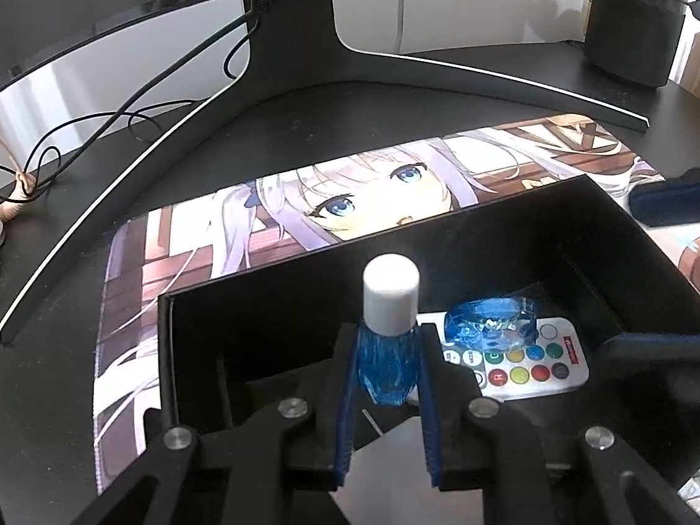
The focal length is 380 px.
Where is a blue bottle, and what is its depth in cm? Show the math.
Position in the image: (390, 348)
Edge pixels: (359, 330), (418, 330)
Apparent size = 418 - 359 = 59 px
Real size ~ 1.6 cm
Distance = focal length * real size / apparent size = 380 * 1.6 / 59 = 10.3 cm
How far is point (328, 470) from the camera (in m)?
0.065
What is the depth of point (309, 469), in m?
0.064
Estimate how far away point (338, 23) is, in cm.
39.5
